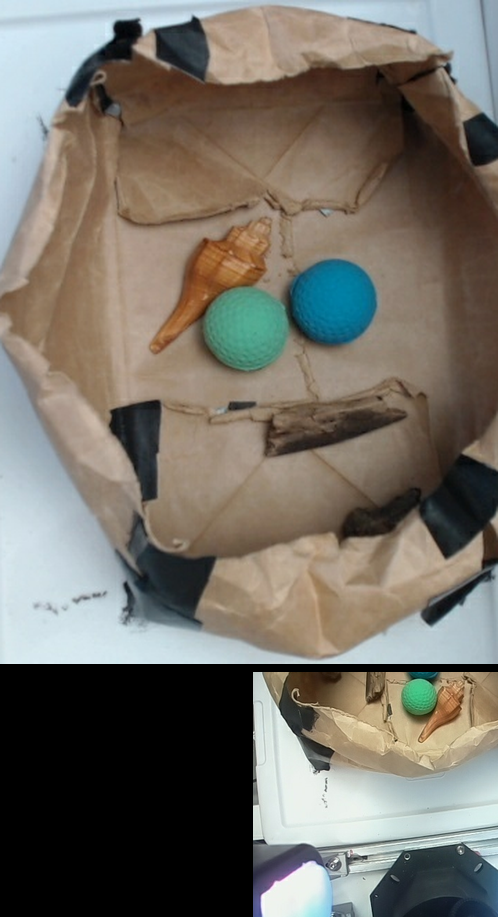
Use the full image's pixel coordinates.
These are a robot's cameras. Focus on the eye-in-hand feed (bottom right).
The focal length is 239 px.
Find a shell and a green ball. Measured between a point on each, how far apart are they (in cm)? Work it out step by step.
Shell: pixel (445, 711), depth ≈ 26.7 cm
Green ball: pixel (418, 697), depth ≈ 25.5 cm
Gap in the image plane ≈ 3.3 cm
Depth gap = 26.7 - 25.5 = 1.2 cm
Total distance = sqrt(gap in the image plane^2 + depth gap^2) = sqrt(3.3^2 + 1.2^2) = 3.5 cm
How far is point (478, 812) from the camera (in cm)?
27.1
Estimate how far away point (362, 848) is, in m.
0.271
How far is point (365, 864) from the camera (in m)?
0.270
